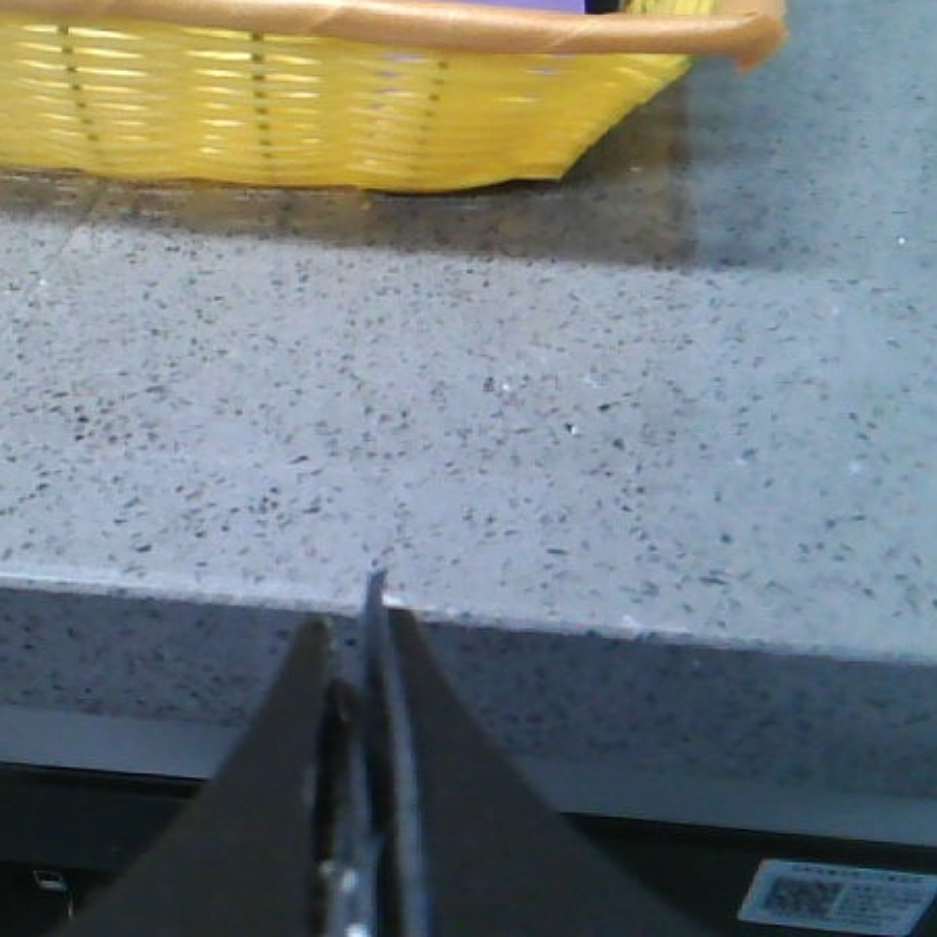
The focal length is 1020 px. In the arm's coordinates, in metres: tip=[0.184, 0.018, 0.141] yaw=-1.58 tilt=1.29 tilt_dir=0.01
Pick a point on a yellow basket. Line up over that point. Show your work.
Yellow basket: pixel (15, 54)
Where the gripper would land: (377, 865)
Gap right in the picture ~ -0.079 m
Gap up in the picture ~ 0.172 m
Picture right, in the arm's axes = (cos(yaw), sin(yaw)) = (cos(-1.58), sin(-1.58)) = (-0.009, -1.000)
Picture up, in the arm's axes = (-sin(yaw), cos(yaw)) = (1.000, -0.009)
Move = gap right * picture right + gap up * picture up = -0.079 * (-0.009, -1.000) + 0.172 * (1.000, -0.009) = (0.173, 0.077) m
Target = tip + move = (0.184, 0.018) + (0.173, 0.077) = (0.357, 0.095) m
Distance to move = sqrt(0.173**2 + 0.077**2) = 0.189 m
Already lined up (within 0.02 m)? 0.189 >= 0.02, so no
